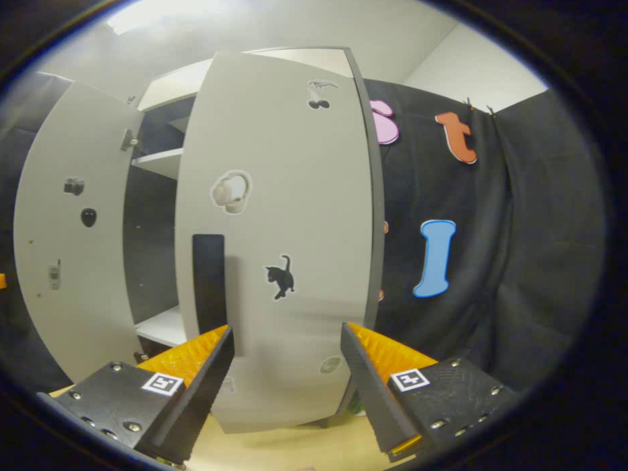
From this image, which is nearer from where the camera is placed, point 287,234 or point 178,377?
point 178,377

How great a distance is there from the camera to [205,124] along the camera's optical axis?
0.764 ft

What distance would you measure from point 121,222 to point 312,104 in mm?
477

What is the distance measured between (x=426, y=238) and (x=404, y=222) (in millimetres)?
111

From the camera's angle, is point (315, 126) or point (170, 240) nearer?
point (315, 126)

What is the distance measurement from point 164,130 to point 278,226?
54.5 cm

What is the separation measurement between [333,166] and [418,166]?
585 millimetres

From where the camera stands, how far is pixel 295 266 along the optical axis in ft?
0.838

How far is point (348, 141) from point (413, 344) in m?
0.884

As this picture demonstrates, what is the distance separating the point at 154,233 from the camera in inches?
18.73

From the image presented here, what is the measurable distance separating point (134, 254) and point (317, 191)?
475 millimetres

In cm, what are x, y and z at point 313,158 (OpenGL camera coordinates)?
(0.2, 10.9, -25.6)

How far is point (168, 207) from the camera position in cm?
53.4

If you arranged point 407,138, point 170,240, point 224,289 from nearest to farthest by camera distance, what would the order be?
point 224,289
point 170,240
point 407,138

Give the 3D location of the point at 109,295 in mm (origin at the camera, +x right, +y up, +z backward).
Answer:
(-430, -147, -288)

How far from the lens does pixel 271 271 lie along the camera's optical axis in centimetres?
25.1

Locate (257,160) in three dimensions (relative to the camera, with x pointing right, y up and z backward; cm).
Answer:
(-6.7, 10.6, -24.5)

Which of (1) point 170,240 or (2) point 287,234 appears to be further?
(1) point 170,240

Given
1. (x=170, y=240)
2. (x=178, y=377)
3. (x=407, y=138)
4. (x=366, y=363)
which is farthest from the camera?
(x=407, y=138)

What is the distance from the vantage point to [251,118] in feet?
0.795

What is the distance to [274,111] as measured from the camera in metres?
0.247

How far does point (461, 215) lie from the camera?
27.22 inches

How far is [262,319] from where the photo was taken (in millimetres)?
252
